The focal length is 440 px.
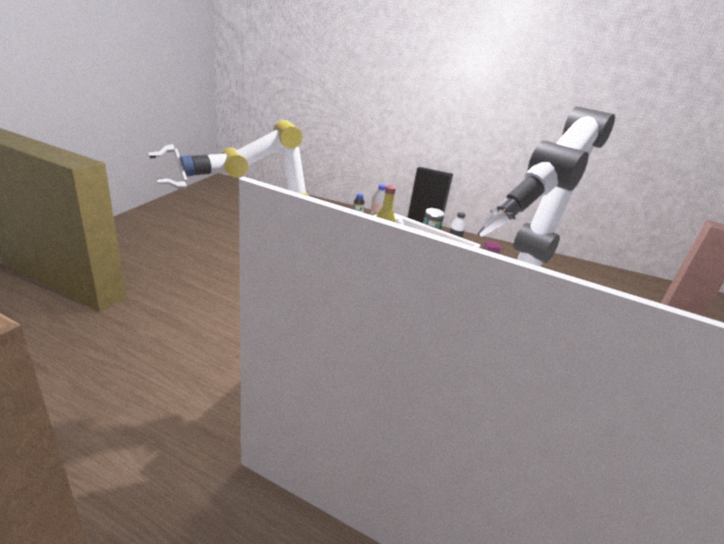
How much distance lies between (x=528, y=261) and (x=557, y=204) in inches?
7.49

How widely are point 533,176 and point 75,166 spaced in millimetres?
2080

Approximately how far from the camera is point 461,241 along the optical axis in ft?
5.18

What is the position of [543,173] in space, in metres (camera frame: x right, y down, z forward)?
(0.424, -0.229, 1.022)

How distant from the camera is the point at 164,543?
4.783 ft

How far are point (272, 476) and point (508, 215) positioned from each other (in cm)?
132.3

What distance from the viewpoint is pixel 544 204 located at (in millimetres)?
1321

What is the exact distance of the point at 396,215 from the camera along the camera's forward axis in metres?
1.70

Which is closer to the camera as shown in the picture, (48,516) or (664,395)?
(48,516)

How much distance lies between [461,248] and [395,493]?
87.9 cm

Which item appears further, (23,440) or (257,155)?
(257,155)

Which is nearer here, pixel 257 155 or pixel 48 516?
pixel 48 516

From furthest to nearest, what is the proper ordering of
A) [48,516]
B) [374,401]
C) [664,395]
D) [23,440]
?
[374,401]
[664,395]
[48,516]
[23,440]

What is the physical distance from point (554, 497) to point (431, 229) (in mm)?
925

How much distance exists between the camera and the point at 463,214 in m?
1.61

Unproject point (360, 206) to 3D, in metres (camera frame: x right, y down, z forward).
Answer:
(-0.006, -0.270, 1.815)

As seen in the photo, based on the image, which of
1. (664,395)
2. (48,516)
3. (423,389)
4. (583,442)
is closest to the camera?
(48,516)

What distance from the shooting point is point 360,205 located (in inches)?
71.39

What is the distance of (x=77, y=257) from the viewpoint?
233.3 cm

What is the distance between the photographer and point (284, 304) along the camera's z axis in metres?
1.29

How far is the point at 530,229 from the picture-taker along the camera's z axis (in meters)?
1.35

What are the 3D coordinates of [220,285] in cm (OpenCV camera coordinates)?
(-91.7, 8.5, 284.1)

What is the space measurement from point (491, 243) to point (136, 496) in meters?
1.59
